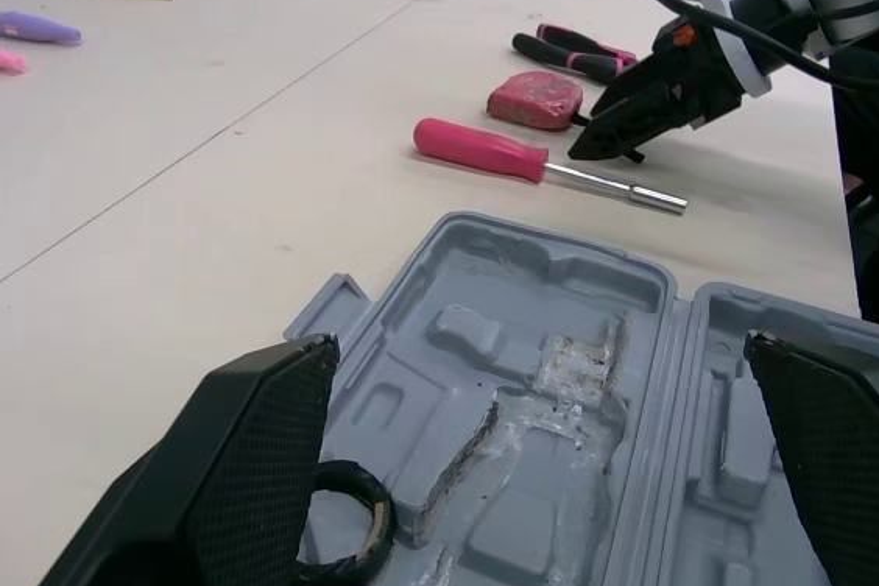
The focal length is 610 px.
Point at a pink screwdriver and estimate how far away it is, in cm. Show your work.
Pixel: (444, 141)
Opposite edges: (413, 132), (686, 202)
Apparent span = √((686 − 413)² + (202 − 132)²) = 282 px
Real span ≈ 17.4 cm
Distance from the camera = focal length × real span / apparent span = 610 × 17.4 / 282 = 37.6 cm
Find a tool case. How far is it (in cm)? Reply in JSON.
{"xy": [558, 418], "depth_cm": 24.1}
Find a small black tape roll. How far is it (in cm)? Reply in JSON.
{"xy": [337, 476], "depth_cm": 20.7}
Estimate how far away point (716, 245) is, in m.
0.35
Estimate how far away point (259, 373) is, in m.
0.07
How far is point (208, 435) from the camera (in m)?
0.06
